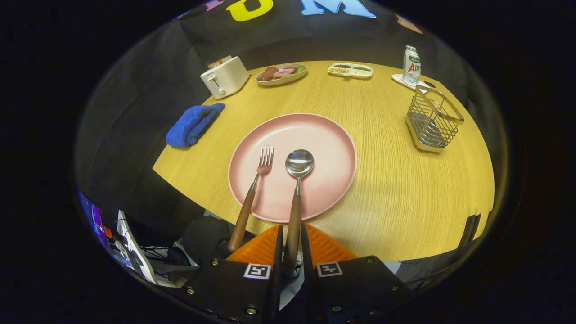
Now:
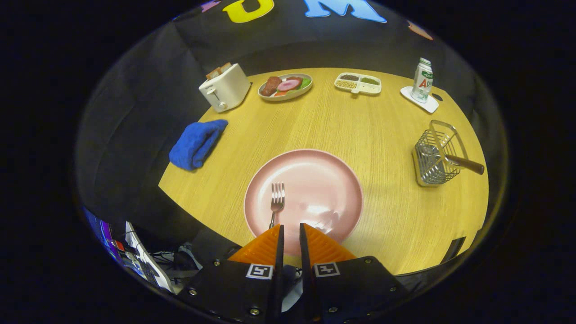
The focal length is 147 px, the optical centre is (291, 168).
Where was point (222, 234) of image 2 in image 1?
[205, 205]
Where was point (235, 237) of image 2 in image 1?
[218, 208]
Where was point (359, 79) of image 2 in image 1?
[351, 67]
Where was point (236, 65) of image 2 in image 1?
[237, 58]
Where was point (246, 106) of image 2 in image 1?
[243, 92]
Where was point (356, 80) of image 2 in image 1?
[349, 68]
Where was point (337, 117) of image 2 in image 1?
[329, 94]
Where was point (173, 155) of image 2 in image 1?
[170, 135]
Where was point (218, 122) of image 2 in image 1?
[216, 105]
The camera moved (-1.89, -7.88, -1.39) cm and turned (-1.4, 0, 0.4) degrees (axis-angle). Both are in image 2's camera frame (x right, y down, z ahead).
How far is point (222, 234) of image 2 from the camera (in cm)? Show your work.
Same point in image 1: (205, 205)
Lens distortion: too large to triangulate
Depth ≈ 24.5 cm
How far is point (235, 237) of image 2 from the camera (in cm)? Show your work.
Same point in image 1: (218, 208)
Lens distortion: too large to triangulate
Depth ≈ 23.7 cm
